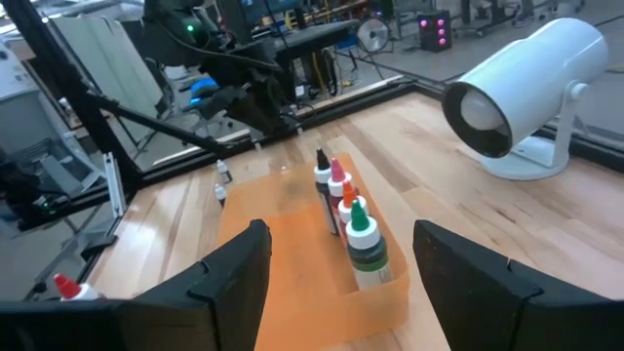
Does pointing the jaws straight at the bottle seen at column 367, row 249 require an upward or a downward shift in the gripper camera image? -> down
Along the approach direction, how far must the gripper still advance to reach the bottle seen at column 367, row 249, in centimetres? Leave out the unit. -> 13.2
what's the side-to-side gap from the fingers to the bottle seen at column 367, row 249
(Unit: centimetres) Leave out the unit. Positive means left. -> -3.4
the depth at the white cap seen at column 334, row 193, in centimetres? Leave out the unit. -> 34.1
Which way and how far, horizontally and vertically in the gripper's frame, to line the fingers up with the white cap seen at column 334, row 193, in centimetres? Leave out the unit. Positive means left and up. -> (-1.2, -8.0)
